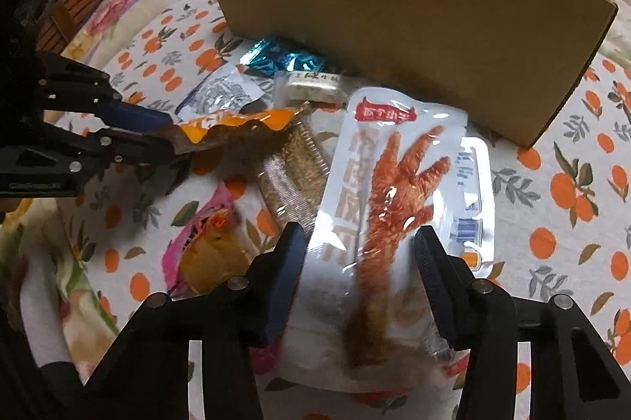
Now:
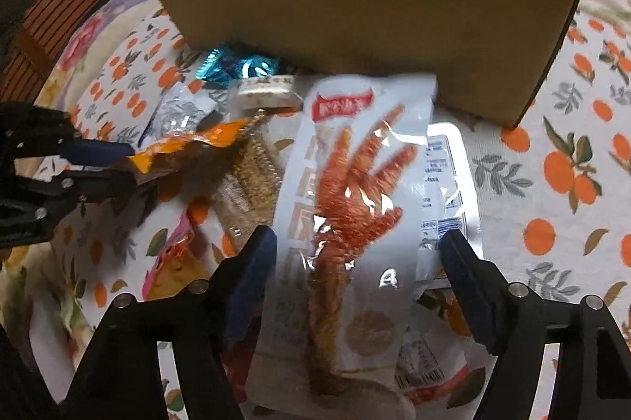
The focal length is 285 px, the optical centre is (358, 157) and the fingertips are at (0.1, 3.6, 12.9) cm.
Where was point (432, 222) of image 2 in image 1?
[455, 219]
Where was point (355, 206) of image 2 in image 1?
[404, 197]
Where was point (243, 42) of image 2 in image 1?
[292, 37]
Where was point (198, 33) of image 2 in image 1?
[244, 21]
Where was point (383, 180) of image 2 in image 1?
[427, 180]
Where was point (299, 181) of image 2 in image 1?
[345, 170]
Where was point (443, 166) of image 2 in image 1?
[469, 173]
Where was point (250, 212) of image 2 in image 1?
[296, 192]
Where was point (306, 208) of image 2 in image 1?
[351, 194]
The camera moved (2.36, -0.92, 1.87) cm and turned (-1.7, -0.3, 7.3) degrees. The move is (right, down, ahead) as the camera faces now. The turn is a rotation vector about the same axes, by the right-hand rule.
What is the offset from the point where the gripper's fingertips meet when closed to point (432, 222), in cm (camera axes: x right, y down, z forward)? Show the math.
Match in image 1: (455, 219)
Lens distortion: too large to triangulate
Depth by eye ≈ 12.9 cm
Right of the camera ≈ 3.5 cm
Down from the camera ≈ 3.1 cm
Offset = (right, down, depth) − fingertips = (3.5, 3.1, 12.9) − (0.1, 3.6, 12.9) = (3.4, -0.5, 0.0) cm
Would closing now pinch that exact spot? maybe
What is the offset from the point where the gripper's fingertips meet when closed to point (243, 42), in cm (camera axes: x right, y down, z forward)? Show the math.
Match in image 1: (292, 37)
Lens distortion: too large to triangulate
Depth by eye ≈ 20.2 cm
Right of the camera ≈ -9.1 cm
Down from the camera ≈ -9.3 cm
Offset = (right, down, depth) − fingertips = (-9.1, -9.3, 20.2) − (0.1, 3.6, 12.9) = (-9.2, -12.9, 7.3) cm
Would closing now pinch that exact spot? no
